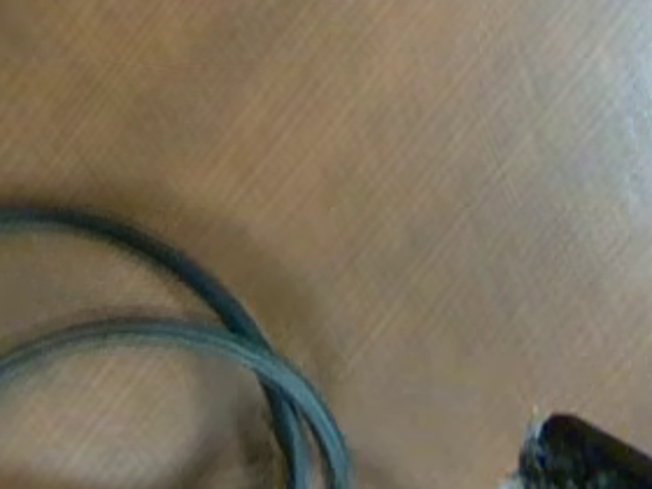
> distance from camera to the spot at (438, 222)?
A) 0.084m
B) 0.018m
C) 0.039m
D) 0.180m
D
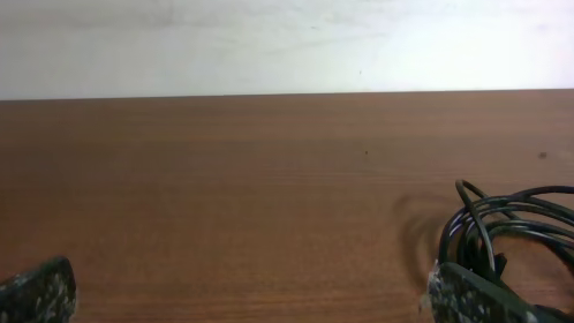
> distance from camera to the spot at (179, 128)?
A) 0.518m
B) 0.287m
A
